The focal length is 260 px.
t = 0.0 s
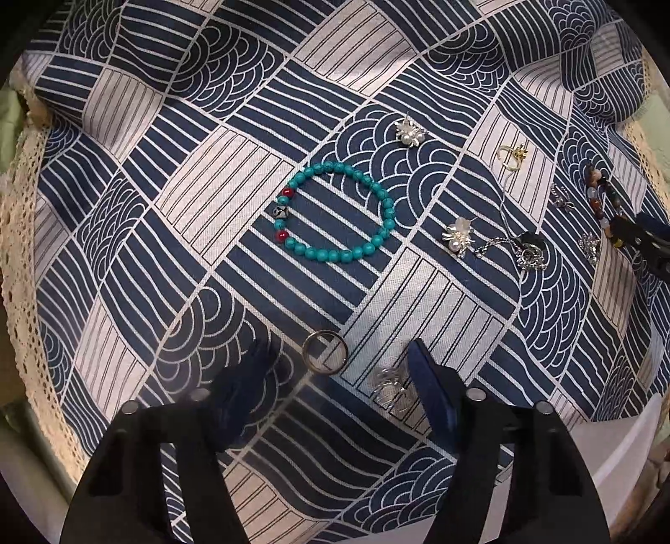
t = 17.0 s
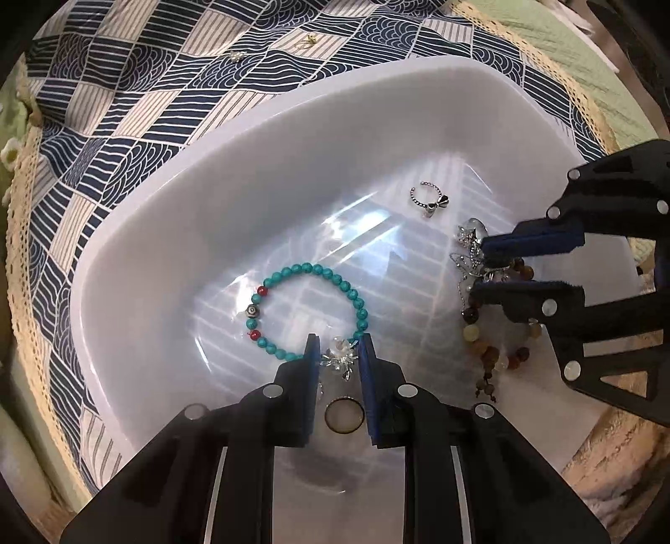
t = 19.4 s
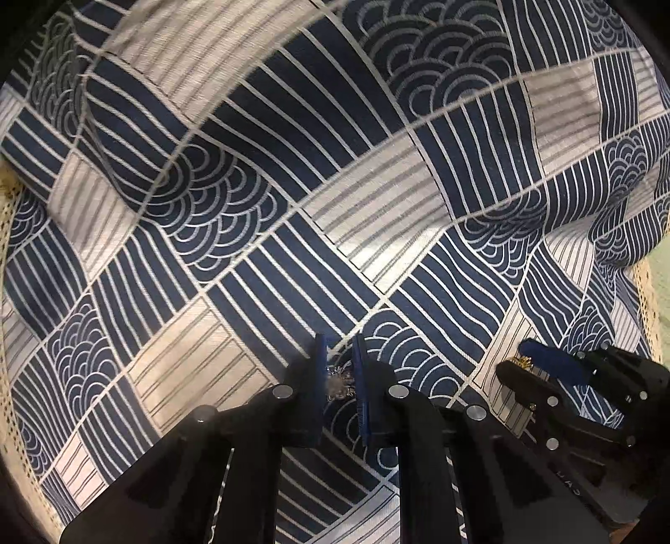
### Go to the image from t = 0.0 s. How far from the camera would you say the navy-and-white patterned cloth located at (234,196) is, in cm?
approx. 13.5cm

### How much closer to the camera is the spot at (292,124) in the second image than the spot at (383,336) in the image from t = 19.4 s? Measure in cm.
4.5cm

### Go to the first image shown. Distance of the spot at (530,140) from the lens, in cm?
approx. 13.9cm

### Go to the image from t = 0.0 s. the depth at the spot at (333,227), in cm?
approx. 13.0cm

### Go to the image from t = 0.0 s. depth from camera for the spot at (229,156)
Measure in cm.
approx. 13.9cm

